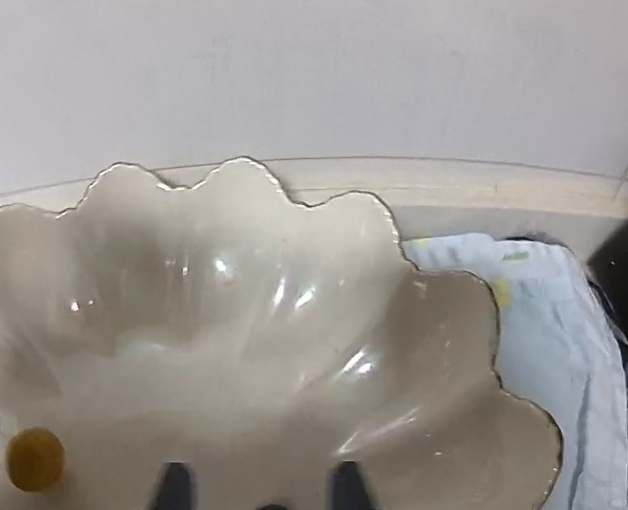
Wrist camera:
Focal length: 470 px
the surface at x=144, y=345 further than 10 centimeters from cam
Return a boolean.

true

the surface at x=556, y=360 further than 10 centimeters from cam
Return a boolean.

true

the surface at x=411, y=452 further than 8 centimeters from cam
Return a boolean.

true

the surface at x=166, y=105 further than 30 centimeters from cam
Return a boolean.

false

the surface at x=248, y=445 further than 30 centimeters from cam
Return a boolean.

false

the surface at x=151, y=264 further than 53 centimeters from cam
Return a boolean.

false

